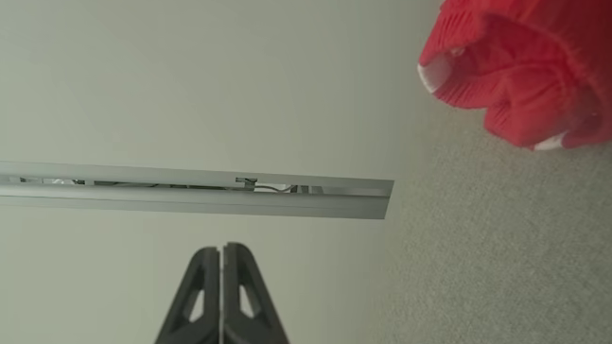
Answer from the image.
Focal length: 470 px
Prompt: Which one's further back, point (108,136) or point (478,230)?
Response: Point (108,136)

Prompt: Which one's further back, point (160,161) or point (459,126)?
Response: Point (160,161)

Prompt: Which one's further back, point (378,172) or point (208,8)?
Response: Point (378,172)

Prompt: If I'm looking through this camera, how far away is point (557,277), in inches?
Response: About 8.5 inches

